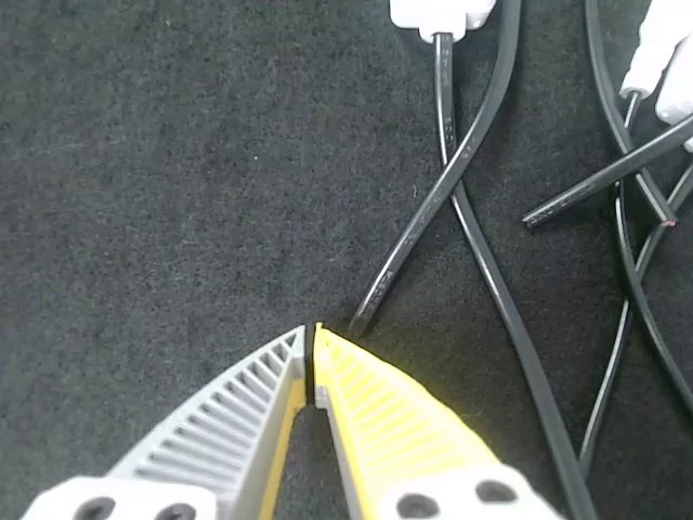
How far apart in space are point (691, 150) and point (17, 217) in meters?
0.188

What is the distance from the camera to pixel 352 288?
0.139 metres

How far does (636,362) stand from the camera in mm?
134

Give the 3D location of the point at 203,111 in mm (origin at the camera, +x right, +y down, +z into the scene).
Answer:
(-39, -42, 144)

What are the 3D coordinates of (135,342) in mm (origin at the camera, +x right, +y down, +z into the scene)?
(-56, 25, 139)

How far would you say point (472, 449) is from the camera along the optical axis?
0.084 m

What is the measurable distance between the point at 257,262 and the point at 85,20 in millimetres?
90

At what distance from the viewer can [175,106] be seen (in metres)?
0.144

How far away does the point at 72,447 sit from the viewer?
0.137 metres

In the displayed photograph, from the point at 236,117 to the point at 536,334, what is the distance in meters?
0.104

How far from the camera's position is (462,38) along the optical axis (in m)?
0.143

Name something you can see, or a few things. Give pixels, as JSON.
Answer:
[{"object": "black cable", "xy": [364, 316]}]

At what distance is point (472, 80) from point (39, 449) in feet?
0.527

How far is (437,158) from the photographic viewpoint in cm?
14.1

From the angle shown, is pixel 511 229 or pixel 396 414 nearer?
pixel 396 414

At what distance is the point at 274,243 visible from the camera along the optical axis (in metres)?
0.140

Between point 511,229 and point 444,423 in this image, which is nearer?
point 444,423
